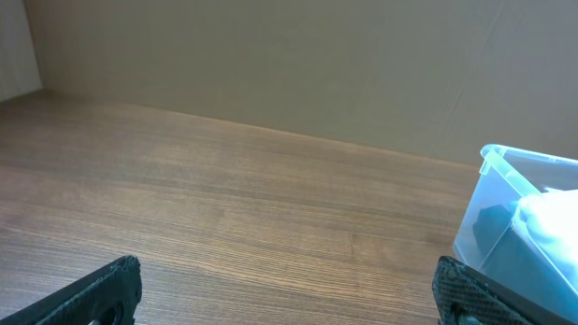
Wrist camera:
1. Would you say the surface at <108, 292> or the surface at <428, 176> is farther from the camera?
surface at <428, 176>
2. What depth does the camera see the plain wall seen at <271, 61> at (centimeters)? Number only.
55.7
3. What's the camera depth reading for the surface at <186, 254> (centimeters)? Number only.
31.0
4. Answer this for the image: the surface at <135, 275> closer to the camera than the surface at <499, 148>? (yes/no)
yes
